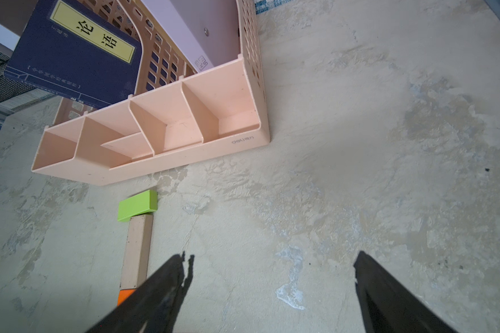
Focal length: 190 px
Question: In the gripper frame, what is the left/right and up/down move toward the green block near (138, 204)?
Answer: The in-plane displacement from the gripper axis to the green block near (138, 204) amounts to 20 centimeters left and 10 centimeters down.

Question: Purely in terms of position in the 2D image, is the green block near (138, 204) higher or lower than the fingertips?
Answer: The green block near (138, 204) is higher in the 2D image.

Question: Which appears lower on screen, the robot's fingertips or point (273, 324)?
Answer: In the image, point (273, 324) appears lower than the robot's fingertips.

